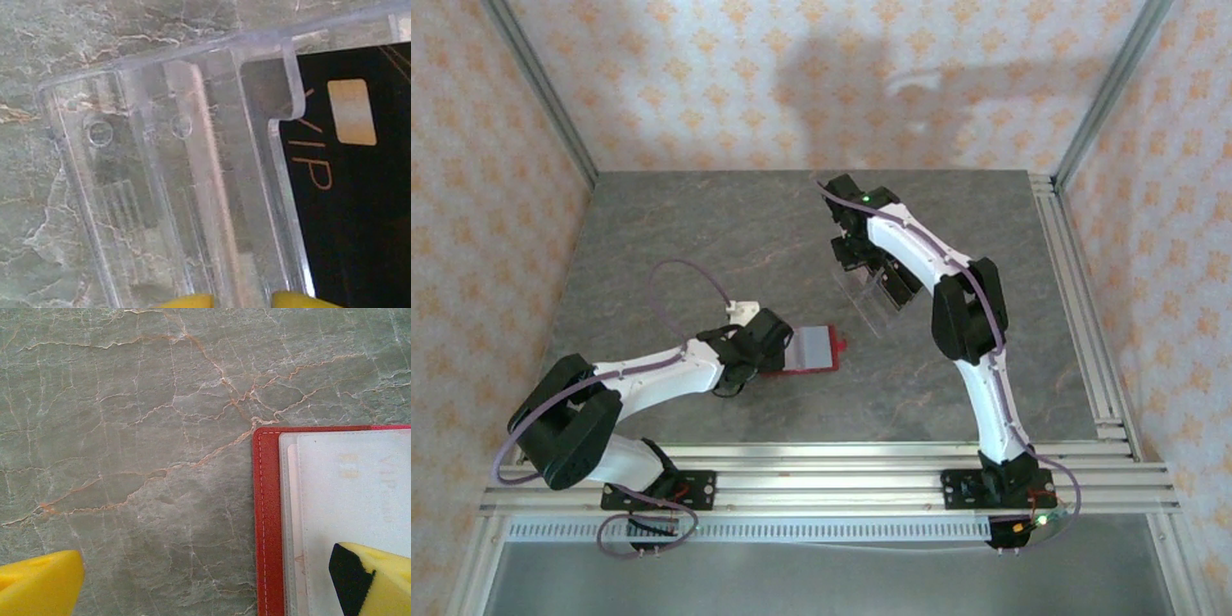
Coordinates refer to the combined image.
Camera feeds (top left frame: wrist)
1. How far is the point at 68,277 from where the picture was taken?
The point at 68,277 sits about 0.162 m away.
2. What depth would a depth sensor at the camera report for the point at 249,243?
Depth: 0.157 m.
3. what is distance of the point at 217,75 to the camera
It's roughly 0.149 m from the lens.
